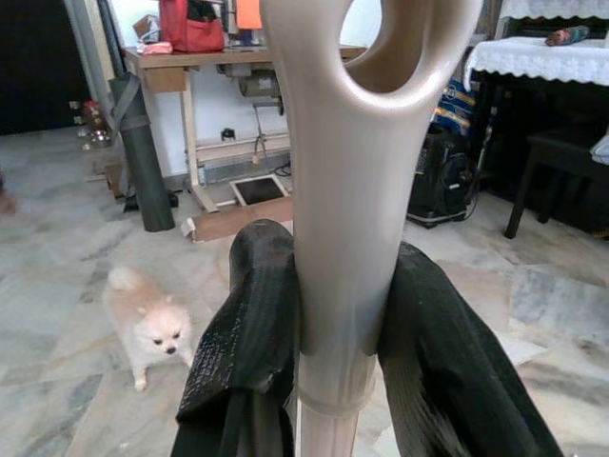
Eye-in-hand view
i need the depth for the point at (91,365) 1048 mm.
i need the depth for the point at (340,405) 101 mm.
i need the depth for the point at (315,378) 94 mm.
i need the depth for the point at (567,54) 1380 mm.
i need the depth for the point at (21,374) 1021 mm.
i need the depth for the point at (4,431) 894 mm.
